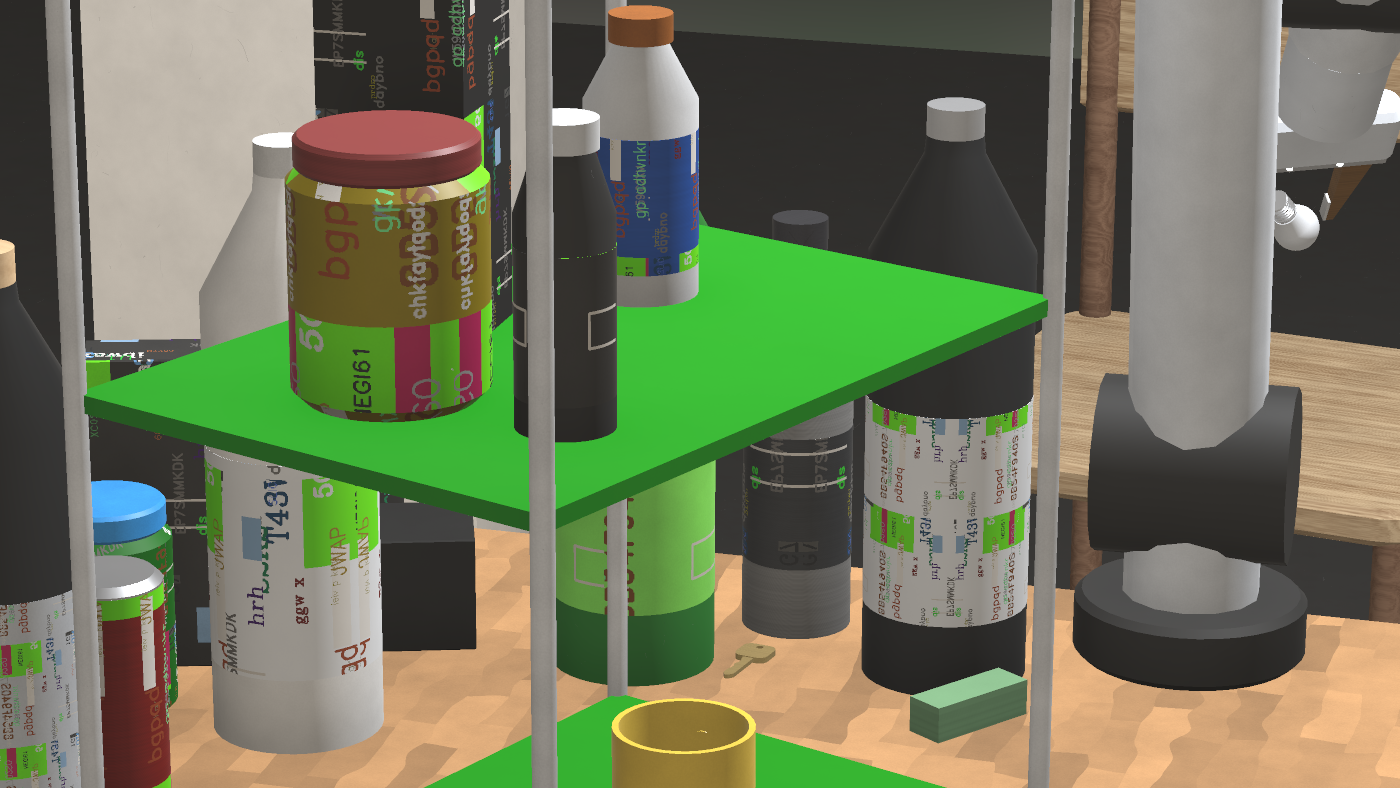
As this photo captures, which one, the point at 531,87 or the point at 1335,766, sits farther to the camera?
the point at 1335,766

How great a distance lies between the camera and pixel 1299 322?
517.4 centimetres

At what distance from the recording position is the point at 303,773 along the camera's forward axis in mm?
2066

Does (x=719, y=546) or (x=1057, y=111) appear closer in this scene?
(x=1057, y=111)

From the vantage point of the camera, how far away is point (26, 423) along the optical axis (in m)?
1.838

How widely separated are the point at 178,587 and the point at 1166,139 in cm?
57.5

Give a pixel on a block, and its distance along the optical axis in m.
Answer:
(968,705), 2.114 m

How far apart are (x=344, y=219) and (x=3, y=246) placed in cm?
21.9

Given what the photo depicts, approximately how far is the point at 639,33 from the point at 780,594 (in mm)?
462

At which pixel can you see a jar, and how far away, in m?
[389,265], 1.711 m

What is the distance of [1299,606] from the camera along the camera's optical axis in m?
2.200

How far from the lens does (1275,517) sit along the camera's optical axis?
2.148 m

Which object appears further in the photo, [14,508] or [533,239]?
[14,508]

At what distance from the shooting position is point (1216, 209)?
2.093 m

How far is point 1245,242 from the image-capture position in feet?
6.910

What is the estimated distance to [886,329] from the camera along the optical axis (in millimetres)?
1869

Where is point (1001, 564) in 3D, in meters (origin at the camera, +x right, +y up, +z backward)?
(0.158, -0.089, -2.151)

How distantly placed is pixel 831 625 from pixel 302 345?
0.582 m

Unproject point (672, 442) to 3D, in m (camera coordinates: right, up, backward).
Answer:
(-0.011, -0.020, -1.715)
